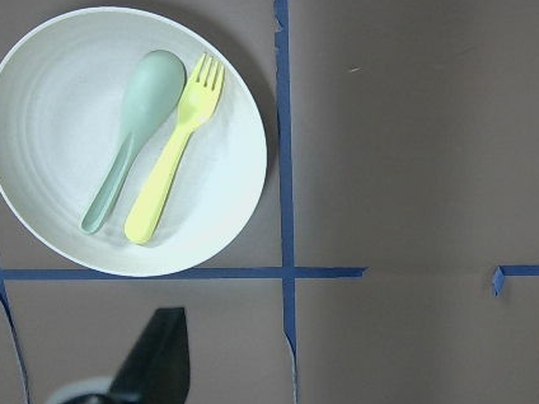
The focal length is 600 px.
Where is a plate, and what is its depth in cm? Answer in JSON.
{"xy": [45, 136], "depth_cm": 43.4}
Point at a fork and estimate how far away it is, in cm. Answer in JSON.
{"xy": [174, 153], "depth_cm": 43.1}
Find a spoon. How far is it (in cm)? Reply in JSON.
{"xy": [132, 131], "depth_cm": 42.0}
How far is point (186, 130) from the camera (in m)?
0.42
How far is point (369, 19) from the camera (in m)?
0.41
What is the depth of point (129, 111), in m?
0.41
